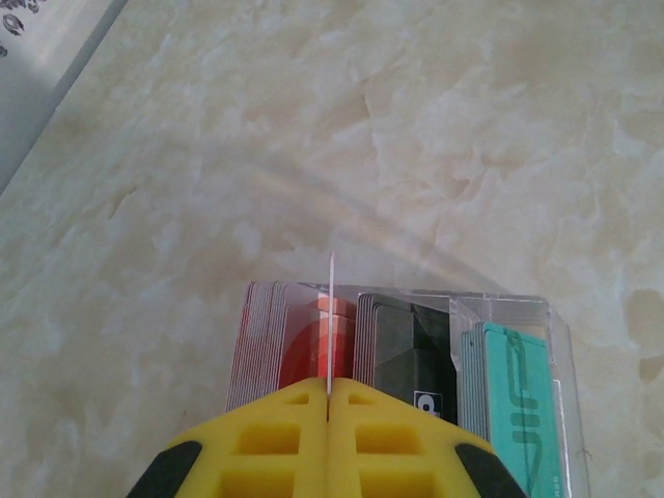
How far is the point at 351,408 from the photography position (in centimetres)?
7.6

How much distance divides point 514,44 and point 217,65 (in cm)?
20.4

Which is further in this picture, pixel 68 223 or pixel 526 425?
pixel 68 223

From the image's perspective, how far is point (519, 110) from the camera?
8.92 inches

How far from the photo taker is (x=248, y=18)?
1.033 ft

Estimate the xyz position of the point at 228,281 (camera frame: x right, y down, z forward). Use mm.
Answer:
(-55, 17, 234)

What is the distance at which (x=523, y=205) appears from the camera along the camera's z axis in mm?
206

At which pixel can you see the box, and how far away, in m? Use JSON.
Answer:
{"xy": [498, 304], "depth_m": 0.147}

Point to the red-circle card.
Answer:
[331, 300]

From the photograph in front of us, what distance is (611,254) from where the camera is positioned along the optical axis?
0.19 meters

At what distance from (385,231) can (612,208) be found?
110 mm

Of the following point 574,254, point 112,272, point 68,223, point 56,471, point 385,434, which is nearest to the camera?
point 385,434

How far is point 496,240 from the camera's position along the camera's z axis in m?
0.20

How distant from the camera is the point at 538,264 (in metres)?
0.19

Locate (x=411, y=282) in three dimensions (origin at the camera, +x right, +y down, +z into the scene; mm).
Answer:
(44, 15, 207)

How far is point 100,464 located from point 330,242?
0.17 meters

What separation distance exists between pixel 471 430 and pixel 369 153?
162 millimetres

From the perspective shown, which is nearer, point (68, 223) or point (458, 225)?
point (458, 225)

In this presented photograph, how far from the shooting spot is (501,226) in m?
0.20
